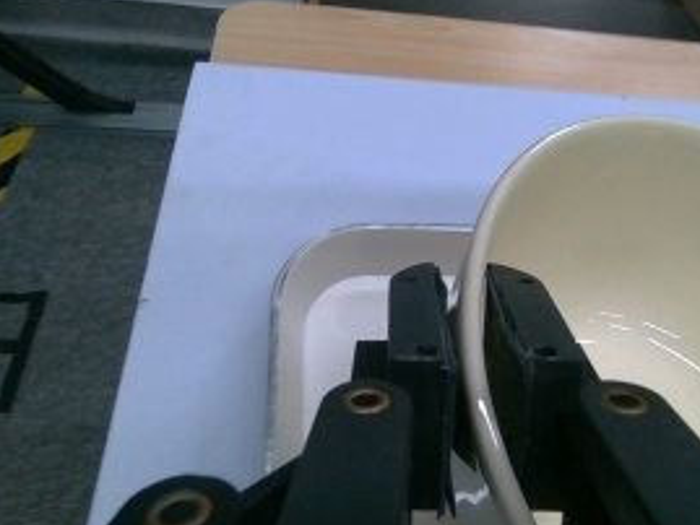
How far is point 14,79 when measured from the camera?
3.928 feet

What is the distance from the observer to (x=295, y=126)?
9.23 inches

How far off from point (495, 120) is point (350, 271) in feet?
0.366

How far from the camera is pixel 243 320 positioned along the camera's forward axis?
177 millimetres

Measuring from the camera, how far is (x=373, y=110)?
245 mm

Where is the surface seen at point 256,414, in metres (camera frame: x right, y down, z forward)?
(-0.026, 0.042, 0.159)

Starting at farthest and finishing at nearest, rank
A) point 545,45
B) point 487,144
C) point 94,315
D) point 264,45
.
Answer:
1. point 94,315
2. point 545,45
3. point 264,45
4. point 487,144

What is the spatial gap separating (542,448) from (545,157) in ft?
0.245

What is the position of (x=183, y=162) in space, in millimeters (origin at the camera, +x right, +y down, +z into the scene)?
(-61, -37, 216)

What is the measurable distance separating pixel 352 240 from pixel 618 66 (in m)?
0.239

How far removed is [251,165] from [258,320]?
0.069 meters

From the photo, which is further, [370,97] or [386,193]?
[370,97]

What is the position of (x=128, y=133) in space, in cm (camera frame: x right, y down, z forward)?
(-42.0, -24.6, 113.5)

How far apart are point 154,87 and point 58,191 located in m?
0.324

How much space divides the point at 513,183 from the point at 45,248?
0.987 meters

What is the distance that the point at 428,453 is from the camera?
0.075 meters

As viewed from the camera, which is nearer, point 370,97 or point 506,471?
point 506,471

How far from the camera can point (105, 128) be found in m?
1.138

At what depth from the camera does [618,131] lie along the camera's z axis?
0.139 m

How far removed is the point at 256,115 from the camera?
23.7cm

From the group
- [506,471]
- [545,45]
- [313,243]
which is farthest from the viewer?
[545,45]

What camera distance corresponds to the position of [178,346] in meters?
0.170

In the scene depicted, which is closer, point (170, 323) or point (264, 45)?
point (170, 323)
